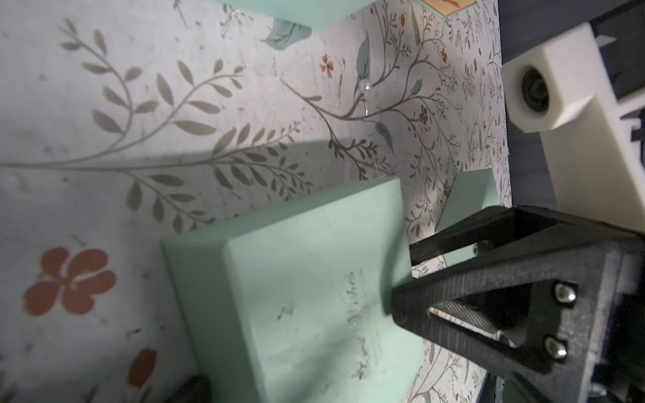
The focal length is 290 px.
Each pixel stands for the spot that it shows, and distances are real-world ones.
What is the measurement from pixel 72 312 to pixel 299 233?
0.193 feet

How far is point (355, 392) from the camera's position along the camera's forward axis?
0.333ft

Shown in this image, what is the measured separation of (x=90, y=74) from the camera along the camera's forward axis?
8.7 centimetres

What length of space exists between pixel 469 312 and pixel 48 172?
0.160 metres

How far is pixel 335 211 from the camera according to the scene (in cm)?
10.0

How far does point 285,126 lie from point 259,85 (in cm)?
1.8

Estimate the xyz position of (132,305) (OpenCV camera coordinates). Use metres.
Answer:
(-0.053, 0.028, 0.088)

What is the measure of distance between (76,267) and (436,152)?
261 mm

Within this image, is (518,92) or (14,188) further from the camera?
(518,92)

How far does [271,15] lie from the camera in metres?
0.134

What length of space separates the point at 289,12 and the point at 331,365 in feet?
0.431

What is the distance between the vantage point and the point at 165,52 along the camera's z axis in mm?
101

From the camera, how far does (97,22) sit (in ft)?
0.292

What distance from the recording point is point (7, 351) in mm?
71

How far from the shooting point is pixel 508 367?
4.01 inches

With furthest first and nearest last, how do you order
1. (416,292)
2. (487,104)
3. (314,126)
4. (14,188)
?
(487,104) > (314,126) > (416,292) > (14,188)

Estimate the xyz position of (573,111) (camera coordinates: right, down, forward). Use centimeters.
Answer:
(9.5, -3.2, 10.4)

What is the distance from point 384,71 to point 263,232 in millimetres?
164

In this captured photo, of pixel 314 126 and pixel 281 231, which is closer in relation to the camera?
pixel 281 231

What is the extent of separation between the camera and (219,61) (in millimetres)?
114

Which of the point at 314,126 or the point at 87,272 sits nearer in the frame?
the point at 87,272

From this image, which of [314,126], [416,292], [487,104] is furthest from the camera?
[487,104]

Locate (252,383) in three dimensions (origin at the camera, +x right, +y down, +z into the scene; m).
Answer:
(-0.018, 0.045, 0.077)
